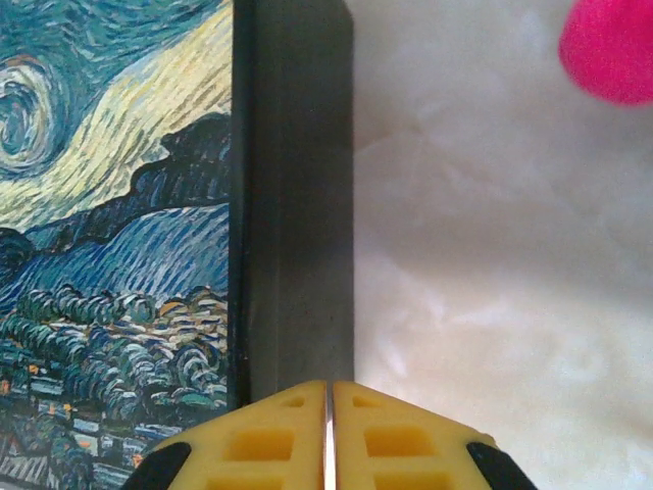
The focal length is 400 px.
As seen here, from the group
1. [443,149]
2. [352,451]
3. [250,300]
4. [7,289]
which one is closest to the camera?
[352,451]

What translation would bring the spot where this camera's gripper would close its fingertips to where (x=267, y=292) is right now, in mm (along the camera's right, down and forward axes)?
(-15, -25, 2)

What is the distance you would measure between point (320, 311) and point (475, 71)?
0.11m

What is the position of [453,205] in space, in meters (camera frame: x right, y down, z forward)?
(0.048, -0.017, 0.152)

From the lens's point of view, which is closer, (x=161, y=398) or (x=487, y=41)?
(x=161, y=398)

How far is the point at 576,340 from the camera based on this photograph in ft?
0.44

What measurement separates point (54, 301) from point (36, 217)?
2.3 centimetres

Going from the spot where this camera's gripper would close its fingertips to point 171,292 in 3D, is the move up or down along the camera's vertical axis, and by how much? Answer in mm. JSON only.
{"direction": "up", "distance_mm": 26}

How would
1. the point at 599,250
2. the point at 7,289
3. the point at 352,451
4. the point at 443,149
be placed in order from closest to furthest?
the point at 352,451 < the point at 7,289 < the point at 599,250 < the point at 443,149

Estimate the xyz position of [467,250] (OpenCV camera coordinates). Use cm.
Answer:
(5.3, 0.0, 15.0)

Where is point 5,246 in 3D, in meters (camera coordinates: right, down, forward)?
(-0.089, -0.001, 0.110)

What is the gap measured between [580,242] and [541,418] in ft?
0.20

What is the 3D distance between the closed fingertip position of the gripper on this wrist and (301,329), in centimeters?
2.6

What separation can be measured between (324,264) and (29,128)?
0.09 metres

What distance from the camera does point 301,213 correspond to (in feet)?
0.38

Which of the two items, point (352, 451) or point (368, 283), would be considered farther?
point (368, 283)

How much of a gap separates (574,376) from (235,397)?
116 millimetres

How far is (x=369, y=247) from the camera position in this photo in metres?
0.16

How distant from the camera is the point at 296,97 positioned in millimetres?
114

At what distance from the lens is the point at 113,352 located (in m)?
0.10

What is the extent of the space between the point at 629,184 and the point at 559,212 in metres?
0.02

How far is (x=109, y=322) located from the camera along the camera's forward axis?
0.319 feet

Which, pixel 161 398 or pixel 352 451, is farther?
pixel 161 398

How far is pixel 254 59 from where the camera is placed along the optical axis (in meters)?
0.09

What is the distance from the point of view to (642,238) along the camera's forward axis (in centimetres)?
13.0

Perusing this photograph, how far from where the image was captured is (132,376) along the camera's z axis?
94 millimetres

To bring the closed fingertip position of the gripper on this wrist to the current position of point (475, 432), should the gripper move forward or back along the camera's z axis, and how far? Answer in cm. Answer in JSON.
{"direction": "back", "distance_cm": 2.6}
